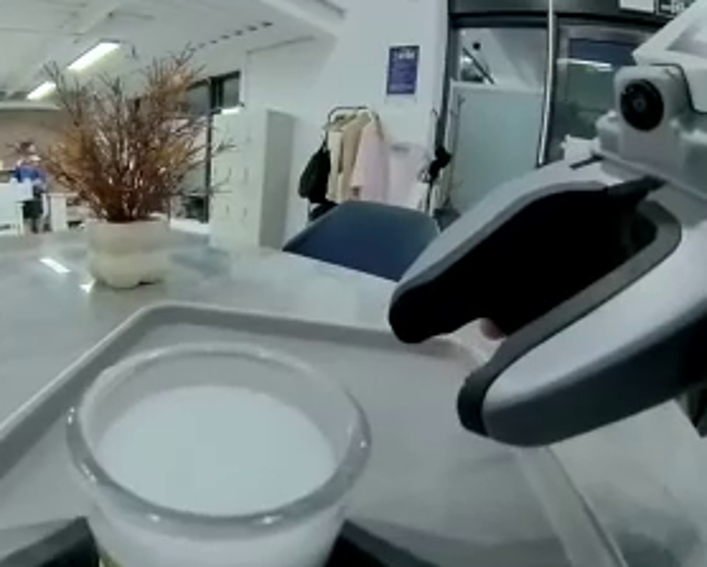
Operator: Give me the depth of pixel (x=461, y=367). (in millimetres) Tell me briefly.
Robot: Pixel (x=461, y=367) sits about 311 millimeters away.
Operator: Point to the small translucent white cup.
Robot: (x=217, y=497)
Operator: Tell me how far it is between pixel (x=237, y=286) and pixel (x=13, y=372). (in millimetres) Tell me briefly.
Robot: The distance is about 302 millimeters.
